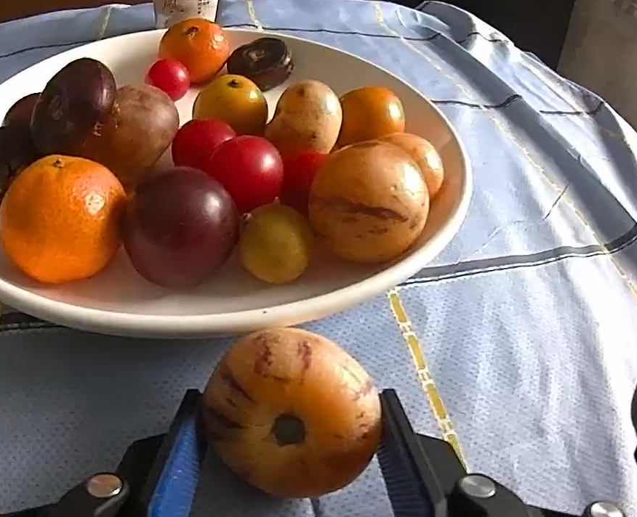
**Taking depth into account, what's the distance between point (292, 217) and point (549, 133) (metres)?**
I'd say 0.261 m.

**Which object, point (94, 157) or point (80, 30), has more distance to the camera?**
Point (80, 30) is deeper.

**Say how far point (155, 357) is from point (80, 30). Use metres.**
Around 0.395 m, point to point.

**Which is further into the scene, point (598, 128) or point (292, 217)?**
Probably point (598, 128).

**For this image, determine the depth of point (627, 485). Use metres.**
I'd estimate 0.130 m.

**Can you tell me whether point (155, 357) or point (549, 133) is closer to the camera?**
Point (155, 357) is closer.

**So how far is point (598, 128) from point (627, 485) (metres)?**
Somewhere around 0.351 m.

